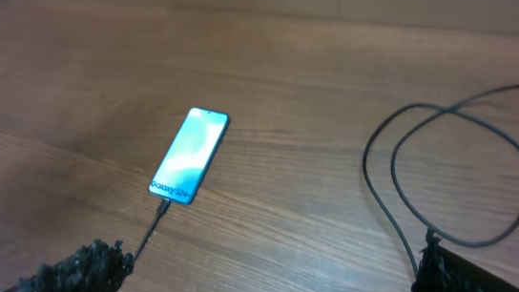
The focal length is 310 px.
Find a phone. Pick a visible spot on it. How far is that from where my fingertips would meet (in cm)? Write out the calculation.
Where the fingertips would meet: pixel (271, 260), depth ≈ 9.5 cm
Phone: pixel (180, 173), depth ≈ 47.0 cm
Ahead = object depth − fingertip depth = 47.0 − 9.5 = 37.5 cm
Right of the fingertips ≈ -13.9 cm
Down from the fingertips ≈ 0.6 cm
Total distance = √(ahead² + right² + down²) = √(37.5² + (-13.9)² + 0.6²) = 40.0 cm
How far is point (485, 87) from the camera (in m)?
0.468
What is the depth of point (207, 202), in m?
0.450
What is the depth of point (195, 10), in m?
0.663
